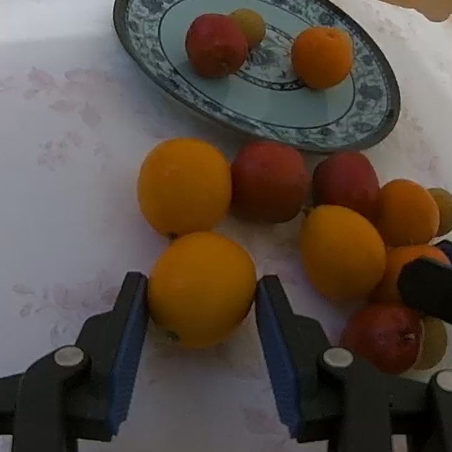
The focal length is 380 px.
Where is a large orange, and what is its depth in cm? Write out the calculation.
Position in the image: (201, 260)
Edges: (167, 331), (235, 243)
Size in pixels = √((235 - 167)² + (331 - 243)²) = 111 px
Real size ≈ 3.4 cm
Depth = focal length × real size / size in pixels = 380 × 3.4 / 111 = 11.6 cm
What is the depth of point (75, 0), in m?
0.214
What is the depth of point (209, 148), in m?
0.135
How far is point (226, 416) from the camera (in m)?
0.112
